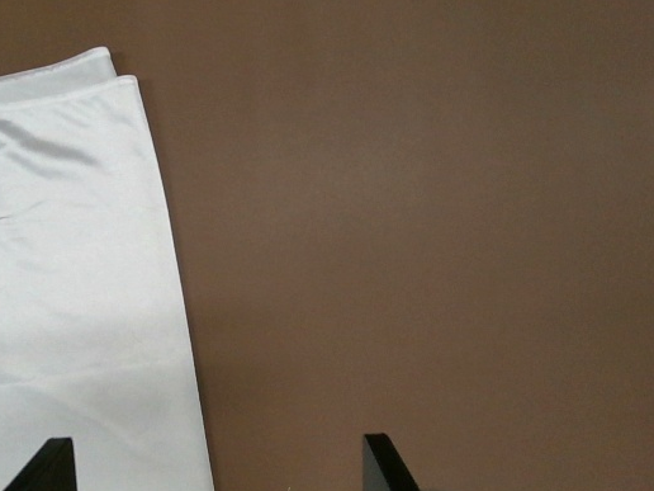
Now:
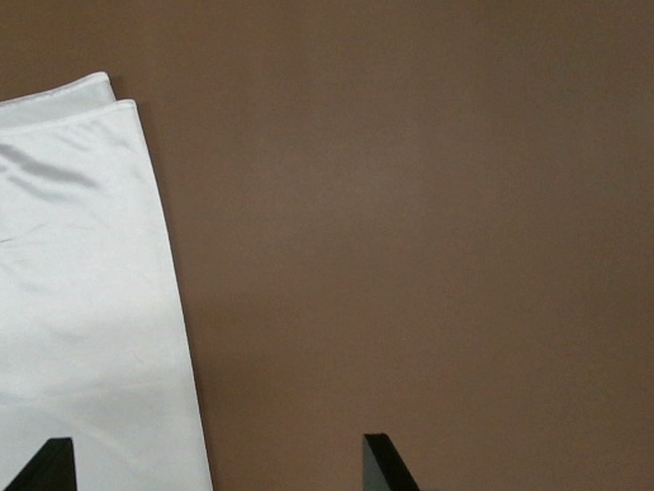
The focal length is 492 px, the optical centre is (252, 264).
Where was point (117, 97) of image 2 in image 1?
[118, 72]
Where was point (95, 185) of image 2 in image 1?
[95, 163]
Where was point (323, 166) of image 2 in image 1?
[326, 146]
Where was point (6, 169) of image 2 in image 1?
[5, 145]
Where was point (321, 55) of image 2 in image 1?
[325, 33]
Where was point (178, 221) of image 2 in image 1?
[178, 200]
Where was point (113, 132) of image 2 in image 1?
[114, 108]
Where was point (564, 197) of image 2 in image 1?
[568, 180]
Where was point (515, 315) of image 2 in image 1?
[517, 298]
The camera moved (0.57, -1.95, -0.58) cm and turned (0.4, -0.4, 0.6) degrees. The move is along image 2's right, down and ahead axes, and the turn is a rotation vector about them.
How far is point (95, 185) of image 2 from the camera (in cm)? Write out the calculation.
In image 1: (95, 163)
Lens distortion: small
Without the rotation = (95, 163) rotated by (-0.4, 0.4, -0.6) degrees = (98, 168)
Shift in y = 168 − 185 = -17 px
Pixels from centre = 168 − 264 = -96 px
Depth = (focal length × move down − pixels from centre × move ahead) / shift = (492 × (-1.95) − (-96) × (-0.58)) / (-17) = (-959.4 − 55.68) / (-17) = -1015.08 / (-17) = 59.7 cm
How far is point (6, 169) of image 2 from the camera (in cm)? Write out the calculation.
In image 1: (5, 145)
Lens distortion: small
Without the rotation = (5, 145) rotated by (-0.4, 0.4, -0.6) degrees = (8, 152)
Shift in y = 152 − 169 = -17 px
Pixels from centre = 152 − 264 = -112 px
Depth = (focal length × move down − pixels from centre × move ahead) / shift = (492 × (-1.95) − (-112) × (-0.58)) / (-17) = (-959.4 − 64.96) / (-17) = -1024.36 / (-17) = 60.3 cm
